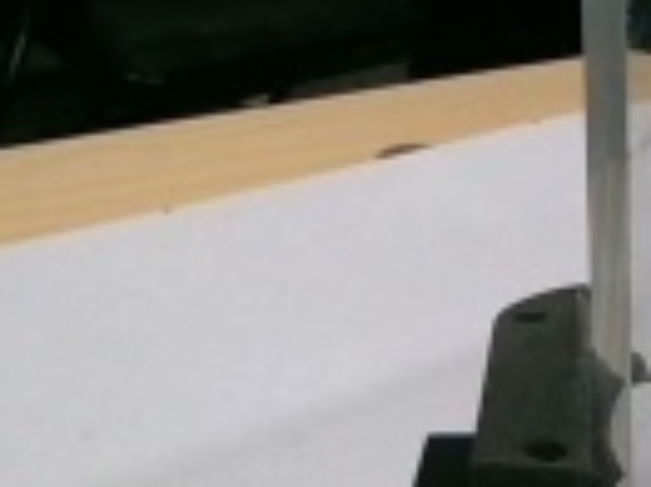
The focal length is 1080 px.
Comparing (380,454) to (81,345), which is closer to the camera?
(380,454)

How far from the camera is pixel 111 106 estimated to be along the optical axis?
1.17m

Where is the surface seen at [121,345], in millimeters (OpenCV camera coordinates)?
(-68, 37, 406)

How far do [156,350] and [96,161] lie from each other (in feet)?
0.54

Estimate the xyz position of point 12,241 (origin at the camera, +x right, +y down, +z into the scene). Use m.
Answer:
(-0.120, 0.001, 0.482)

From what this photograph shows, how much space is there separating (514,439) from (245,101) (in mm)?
1167

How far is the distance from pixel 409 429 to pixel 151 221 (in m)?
0.16

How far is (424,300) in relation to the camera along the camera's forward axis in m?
0.44

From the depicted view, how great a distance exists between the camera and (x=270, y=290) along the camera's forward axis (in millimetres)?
440

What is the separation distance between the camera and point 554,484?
0.253ft

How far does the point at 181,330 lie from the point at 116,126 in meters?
0.79

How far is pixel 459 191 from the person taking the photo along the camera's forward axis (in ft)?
1.70

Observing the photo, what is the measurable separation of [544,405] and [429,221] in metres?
0.41

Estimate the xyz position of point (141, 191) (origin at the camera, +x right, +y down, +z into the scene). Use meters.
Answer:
(-0.077, -0.021, 0.525)

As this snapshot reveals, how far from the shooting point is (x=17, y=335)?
0.41 meters

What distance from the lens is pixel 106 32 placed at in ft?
3.84

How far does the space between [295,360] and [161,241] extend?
8.8 centimetres

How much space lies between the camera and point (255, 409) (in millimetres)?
382

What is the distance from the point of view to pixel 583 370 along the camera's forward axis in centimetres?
9.1
